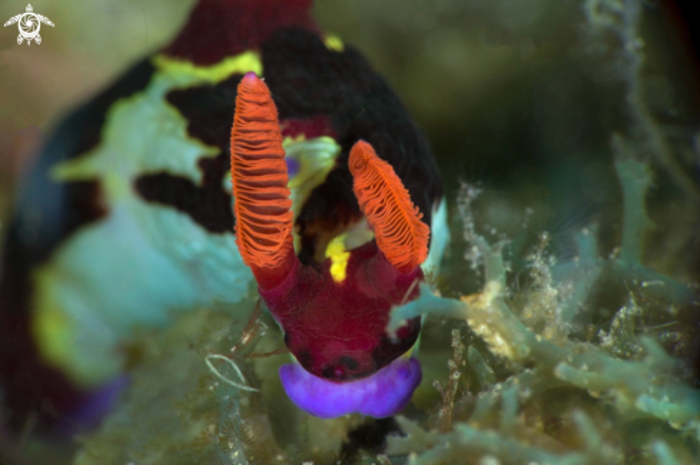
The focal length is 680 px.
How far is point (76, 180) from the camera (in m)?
0.047
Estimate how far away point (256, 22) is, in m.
0.046
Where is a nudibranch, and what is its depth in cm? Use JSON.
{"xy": [334, 285], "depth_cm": 4.0}
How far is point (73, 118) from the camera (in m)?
0.045
